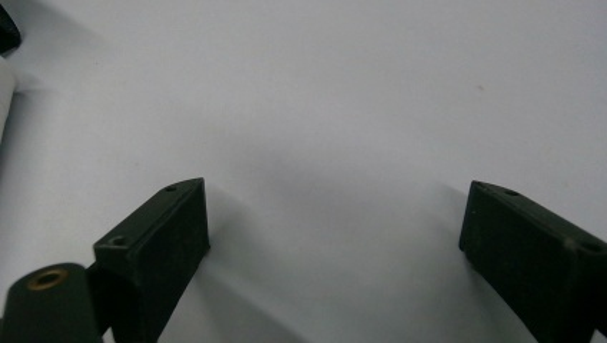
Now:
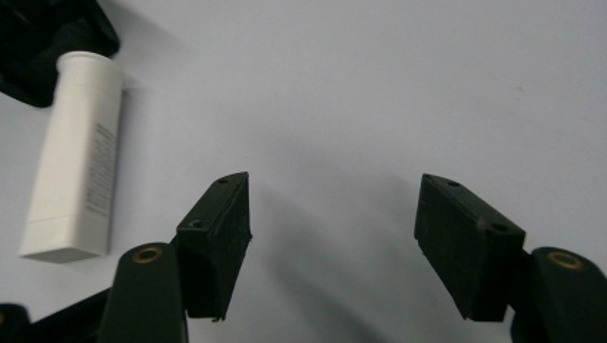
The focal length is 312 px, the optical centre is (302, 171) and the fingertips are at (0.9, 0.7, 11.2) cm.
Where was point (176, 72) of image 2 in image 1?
[90, 71]
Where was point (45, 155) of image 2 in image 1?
out of view
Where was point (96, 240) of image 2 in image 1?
out of view
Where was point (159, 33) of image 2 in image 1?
[73, 28]
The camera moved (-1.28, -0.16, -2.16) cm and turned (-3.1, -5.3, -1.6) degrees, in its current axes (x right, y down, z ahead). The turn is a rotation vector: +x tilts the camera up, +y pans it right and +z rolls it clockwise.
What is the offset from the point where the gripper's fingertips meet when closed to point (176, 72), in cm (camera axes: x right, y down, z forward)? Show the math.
Same point in image 1: (90, 71)
Lens distortion: small
Corrected for the turn = (90, 71) rotated by (3.1, 5.3, 1.6) degrees = (129, 53)
Parallax in x = 129 - 176 = -47 px
Pixels from centre = 129 - 302 = -173 px
Depth = (focal length * move right - pixels from centre * move ahead) / parallax = (312 * (-1.28) - (-173) * (-2.16)) / (-47) = (-399.36 - 373.68) / (-47) = -773.04 / (-47) = 16.4 cm
Right of the camera = (x - centre x) * depth / focal length = (176 - 302) * 16.4 / 312 = -6.6 cm
Down from the camera = (y - centre y) * depth / focal length = (72 - 171) * 16.4 / 312 = -5.2 cm
From the fingertips = (right, down, depth) - fingertips = (-6.6, -5.2, 16.4) - (0.9, 0.7, 11.2) = (-7.5, -5.9, 5.2) cm
If I closed now, would that point be between the fingertips? no
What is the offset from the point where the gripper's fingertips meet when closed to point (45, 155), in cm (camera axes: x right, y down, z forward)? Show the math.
Same point in image 1: out of view, so can't triangulate
Depth ≈ 12.2 cm
Right of the camera ≈ -10.2 cm
Down from the camera ≈ -0.6 cm
From the fingertips = (right, down, depth) - fingertips = (-10.2, -0.6, 12.2) - (0.9, 0.7, 11.2) = (-11.1, -1.3, 1.0) cm
If I closed now, would that point be between the fingertips? no
